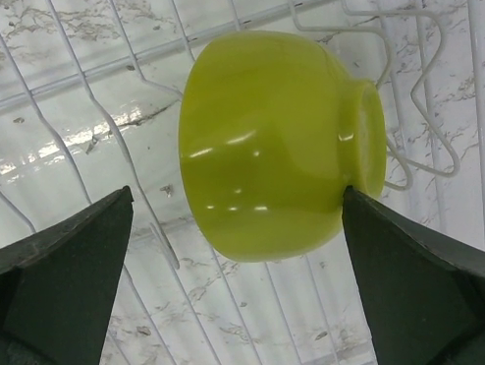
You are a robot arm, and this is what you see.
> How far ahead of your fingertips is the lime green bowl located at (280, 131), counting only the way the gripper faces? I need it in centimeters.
1.4 cm.
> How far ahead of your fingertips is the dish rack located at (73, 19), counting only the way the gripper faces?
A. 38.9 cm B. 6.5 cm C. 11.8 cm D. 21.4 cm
C
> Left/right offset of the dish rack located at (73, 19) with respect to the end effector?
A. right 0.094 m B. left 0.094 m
B
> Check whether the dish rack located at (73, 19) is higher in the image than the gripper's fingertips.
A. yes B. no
A
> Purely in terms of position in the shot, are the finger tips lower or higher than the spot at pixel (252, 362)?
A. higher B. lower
A
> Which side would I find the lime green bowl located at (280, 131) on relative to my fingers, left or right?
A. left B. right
B
